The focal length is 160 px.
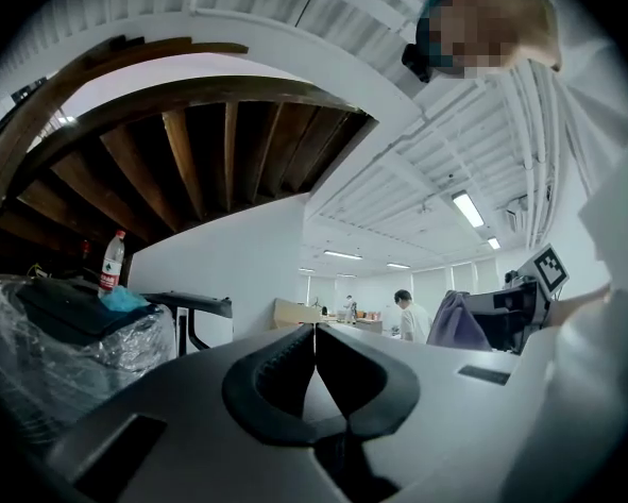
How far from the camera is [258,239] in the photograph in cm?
165.4

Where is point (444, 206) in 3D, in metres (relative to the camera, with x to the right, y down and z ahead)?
(1.781, -0.597, 1.797)

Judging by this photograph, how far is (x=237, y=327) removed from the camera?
139.8 centimetres

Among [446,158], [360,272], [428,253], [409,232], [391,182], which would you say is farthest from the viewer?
[360,272]

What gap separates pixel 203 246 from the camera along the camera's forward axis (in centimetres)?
136.9

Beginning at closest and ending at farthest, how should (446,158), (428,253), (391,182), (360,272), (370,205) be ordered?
(446,158) → (391,182) → (370,205) → (428,253) → (360,272)

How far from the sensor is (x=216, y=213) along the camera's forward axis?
1.438 meters

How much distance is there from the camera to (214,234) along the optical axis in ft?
4.691

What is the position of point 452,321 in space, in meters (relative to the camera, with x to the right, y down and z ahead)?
(0.175, 0.090, 0.159)

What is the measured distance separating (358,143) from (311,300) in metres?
4.611

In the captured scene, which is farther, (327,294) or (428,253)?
(327,294)

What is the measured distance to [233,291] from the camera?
145.0cm

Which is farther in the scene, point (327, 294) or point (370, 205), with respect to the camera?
point (327, 294)

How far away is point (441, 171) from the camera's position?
4.973 ft

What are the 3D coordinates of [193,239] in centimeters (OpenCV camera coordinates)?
(-115.6, -10.8, 133.1)

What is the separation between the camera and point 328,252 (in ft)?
13.147

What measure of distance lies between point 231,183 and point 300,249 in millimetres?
1046

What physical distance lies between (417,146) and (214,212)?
7.048 ft

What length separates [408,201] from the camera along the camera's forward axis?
2184mm

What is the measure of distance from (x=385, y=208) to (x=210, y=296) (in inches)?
104.99

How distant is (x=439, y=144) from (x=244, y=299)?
2.498 metres

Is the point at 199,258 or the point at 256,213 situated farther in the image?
the point at 256,213

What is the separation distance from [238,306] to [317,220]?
6.275ft
